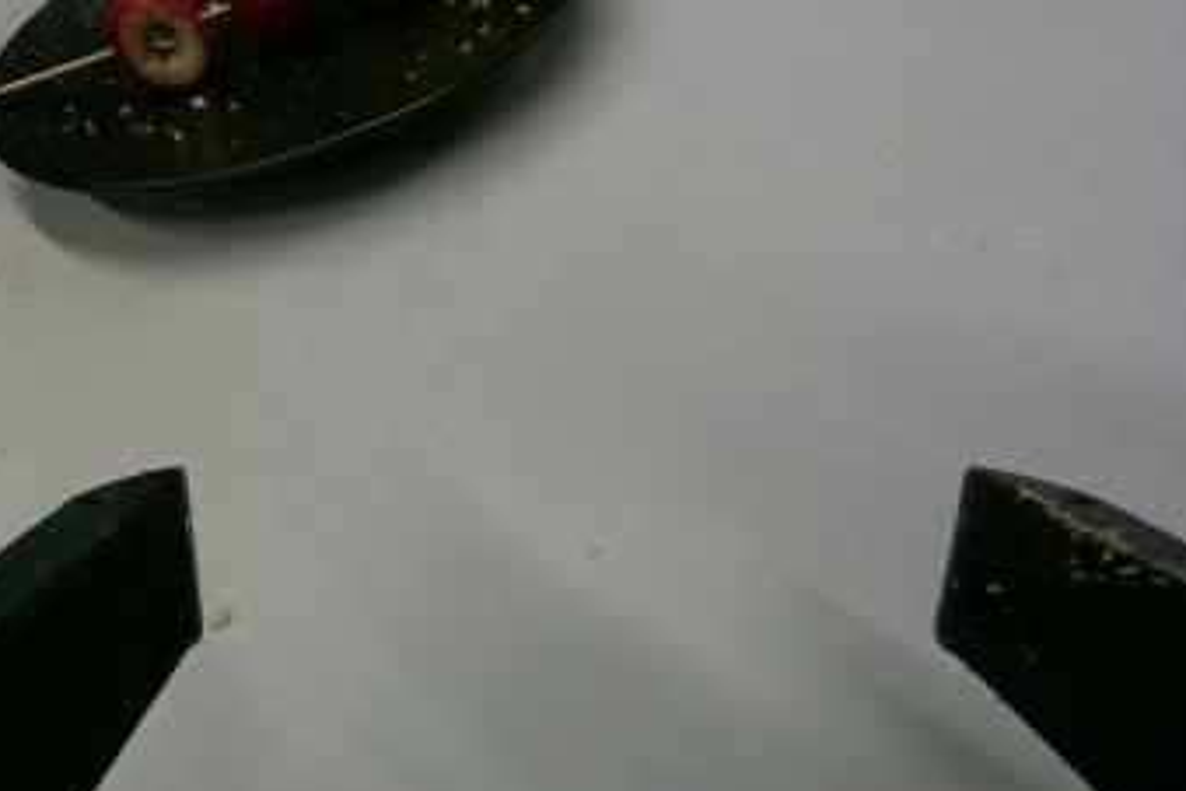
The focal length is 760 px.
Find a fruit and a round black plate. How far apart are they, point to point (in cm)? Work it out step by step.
Fruit: at (145, 40), depth ≈ 23.2 cm
Round black plate: at (96, 131), depth ≈ 23.3 cm
Offset across the image ≈ 3.2 cm
Depth offset = 23.3 - 23.2 = 0.1 cm
Total distance = √(offset across the image² + depth offset²) = √(3.2² + 0.1²) = 3.2 cm
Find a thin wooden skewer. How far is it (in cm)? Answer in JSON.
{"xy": [92, 61], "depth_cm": 24.8}
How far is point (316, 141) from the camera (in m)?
0.19
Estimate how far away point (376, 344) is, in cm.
17.2
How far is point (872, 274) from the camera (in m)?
0.15
